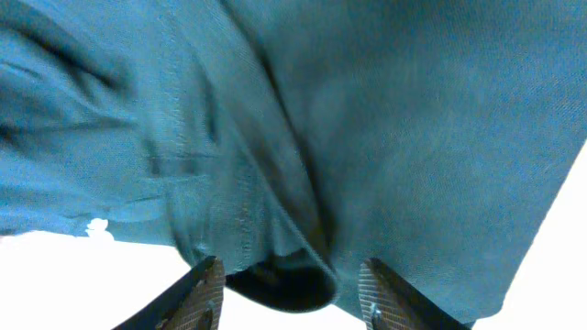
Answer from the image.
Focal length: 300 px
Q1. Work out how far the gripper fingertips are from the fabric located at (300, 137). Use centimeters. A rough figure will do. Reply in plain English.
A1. Straight-line range from the fingertips to the fabric: 7 centimetres.

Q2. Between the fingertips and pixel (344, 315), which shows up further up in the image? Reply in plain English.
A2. The fingertips are further up in the image.

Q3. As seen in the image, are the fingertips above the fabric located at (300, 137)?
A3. No.

